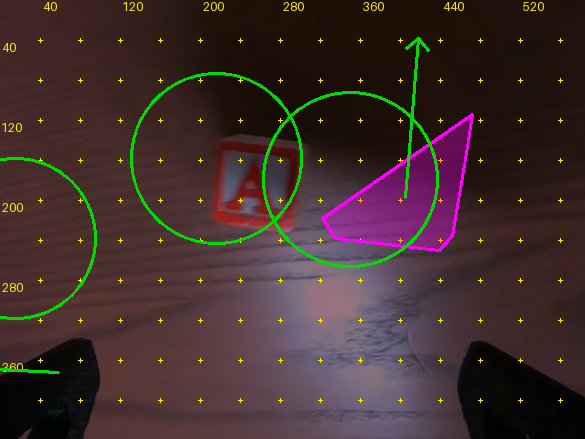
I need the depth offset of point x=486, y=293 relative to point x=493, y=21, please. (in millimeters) 27 mm, approximately.
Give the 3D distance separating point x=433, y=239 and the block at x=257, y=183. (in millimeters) Around 80 mm.
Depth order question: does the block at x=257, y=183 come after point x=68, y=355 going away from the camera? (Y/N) Y
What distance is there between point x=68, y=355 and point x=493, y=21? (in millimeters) 170 mm or so.
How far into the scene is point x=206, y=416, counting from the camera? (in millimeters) Estimated at 205 mm.
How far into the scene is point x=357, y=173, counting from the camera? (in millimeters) Around 165 mm.
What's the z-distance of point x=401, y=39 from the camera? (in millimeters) Maybe 150 mm.
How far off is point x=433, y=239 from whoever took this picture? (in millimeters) I'd estimate 169 mm.
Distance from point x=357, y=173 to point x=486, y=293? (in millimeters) 76 mm or so.
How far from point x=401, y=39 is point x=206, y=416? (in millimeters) Around 199 mm.
